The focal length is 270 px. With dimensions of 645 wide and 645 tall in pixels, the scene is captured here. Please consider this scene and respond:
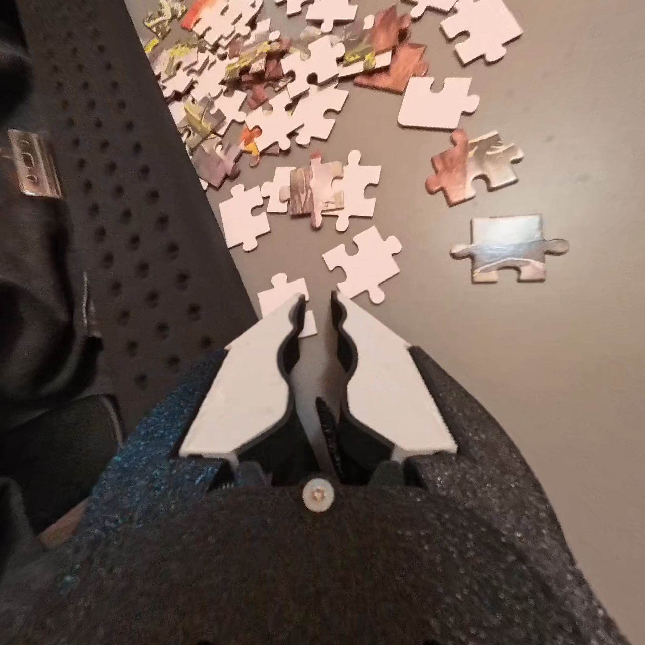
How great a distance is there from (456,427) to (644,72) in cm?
20.1

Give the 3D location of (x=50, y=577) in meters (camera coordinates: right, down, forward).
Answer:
(-0.189, 0.178, 0.188)

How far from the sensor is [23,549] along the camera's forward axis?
0.198 meters

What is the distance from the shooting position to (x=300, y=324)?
141 mm

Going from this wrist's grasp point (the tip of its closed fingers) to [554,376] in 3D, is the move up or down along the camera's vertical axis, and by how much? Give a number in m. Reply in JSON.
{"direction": "down", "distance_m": 0.040}

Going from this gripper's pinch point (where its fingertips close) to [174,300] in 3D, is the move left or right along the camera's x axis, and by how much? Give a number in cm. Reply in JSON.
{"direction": "left", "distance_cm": 8.7}

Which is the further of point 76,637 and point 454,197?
point 454,197

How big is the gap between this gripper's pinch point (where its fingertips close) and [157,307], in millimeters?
100

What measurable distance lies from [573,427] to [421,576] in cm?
12.3

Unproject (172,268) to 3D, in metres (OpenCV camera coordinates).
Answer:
(-0.092, -0.033, 0.165)

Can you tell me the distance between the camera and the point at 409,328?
0.143 m

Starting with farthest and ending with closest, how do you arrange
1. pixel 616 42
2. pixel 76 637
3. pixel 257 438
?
pixel 616 42 > pixel 257 438 > pixel 76 637

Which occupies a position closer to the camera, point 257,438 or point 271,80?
point 257,438

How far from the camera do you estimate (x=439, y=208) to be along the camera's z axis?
148 millimetres

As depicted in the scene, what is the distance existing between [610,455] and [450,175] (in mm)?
150

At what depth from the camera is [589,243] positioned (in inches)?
5.00

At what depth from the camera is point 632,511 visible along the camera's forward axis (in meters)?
0.110

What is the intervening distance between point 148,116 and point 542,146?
249 millimetres

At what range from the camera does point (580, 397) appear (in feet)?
0.394

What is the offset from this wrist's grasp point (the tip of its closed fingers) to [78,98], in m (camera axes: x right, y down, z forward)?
(-0.190, -0.160, 0.059)

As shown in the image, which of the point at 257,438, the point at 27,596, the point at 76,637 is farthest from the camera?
the point at 27,596

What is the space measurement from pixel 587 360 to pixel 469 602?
129mm

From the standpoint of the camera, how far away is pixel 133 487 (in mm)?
56

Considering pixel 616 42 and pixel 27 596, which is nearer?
pixel 616 42

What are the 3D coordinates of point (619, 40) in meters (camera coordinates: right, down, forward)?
(0.149, -0.141, 0.136)

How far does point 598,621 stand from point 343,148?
0.202 m

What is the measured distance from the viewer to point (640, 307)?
0.119m
